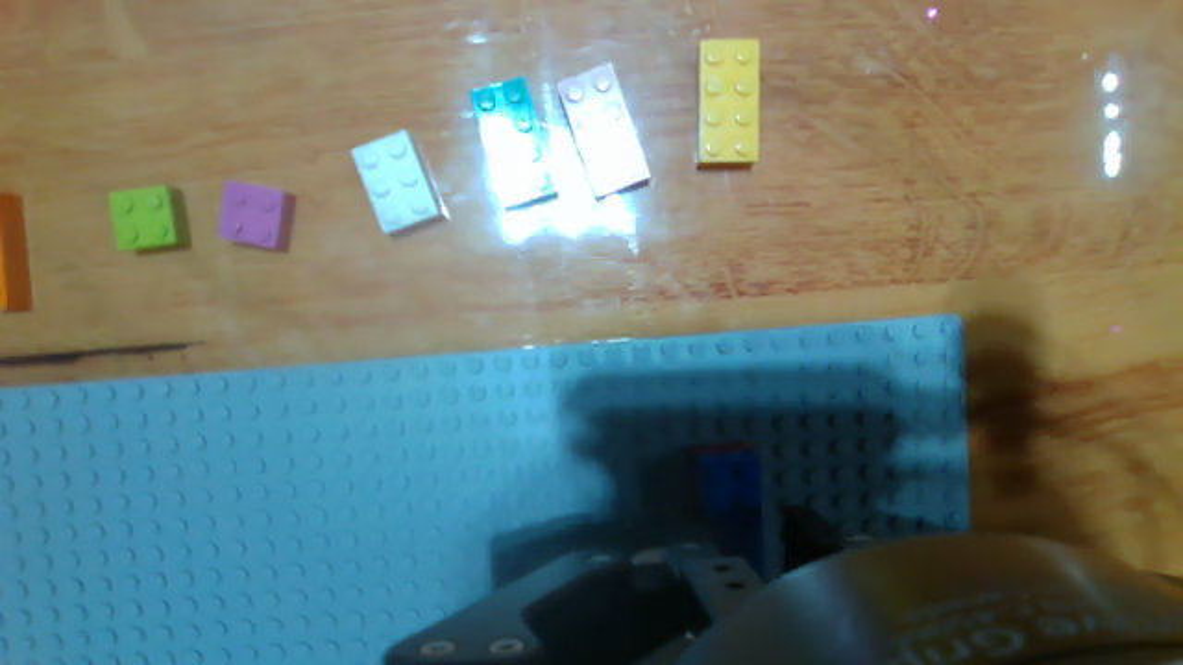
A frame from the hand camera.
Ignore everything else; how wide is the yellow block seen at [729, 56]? 0.6 inches.
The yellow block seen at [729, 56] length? 1.3 inches.
